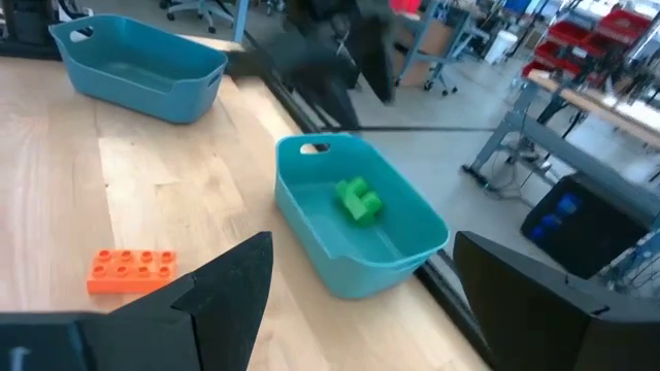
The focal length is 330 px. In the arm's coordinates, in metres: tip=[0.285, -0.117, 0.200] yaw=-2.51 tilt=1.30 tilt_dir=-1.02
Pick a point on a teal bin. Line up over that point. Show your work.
Teal bin: pixel (352, 261)
Spot straight below the gripper: below the image
Offset right in the image ~ 0.048 m
Offset up in the image ~ 0.118 m
Image right, in the arm's axes = (cos(yaw), sin(yaw)) = (cos(-2.51), sin(-2.51)) = (-0.807, -0.590)
Image up, in the arm's axes = (-sin(yaw), cos(yaw)) = (0.590, -0.807)
Move = offset right * image right + offset up * image up = 0.048 * (-0.807, -0.590) + 0.118 * (0.590, -0.807) = (0.031, -0.124) m
Target = tip + move = (0.285, -0.117) + (0.031, -0.124) = (0.316, -0.241) m
Distance to move = sqrt(0.031**2 + (-0.124)**2) = 0.128 m
Lined up before moving (within 0.02 m)? 0.128 >= 0.02, so no
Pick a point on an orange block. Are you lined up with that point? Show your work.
Orange block: pixel (129, 271)
Spot straight below the gripper: below the image
Offset right in the image ~ -0.130 m
Offset up in the image ~ 0.100 m
Image right, in the arm's axes = (cos(yaw), sin(yaw)) = (cos(-2.51), sin(-2.51)) = (-0.807, -0.590)
Image up, in the arm's axes = (-sin(yaw), cos(yaw)) = (0.590, -0.807)
Move = offset right * image right + offset up * image up = -0.130 * (-0.807, -0.590) + 0.100 * (0.590, -0.807) = (0.164, -0.004) m
Target = tip + move = (0.285, -0.117) + (0.164, -0.004) = (0.449, -0.121) m
Distance to move = sqrt(0.164**2 + (-0.004)**2) = 0.164 m
Lined up (within 0.02 m)? 0.164 >= 0.02, so no
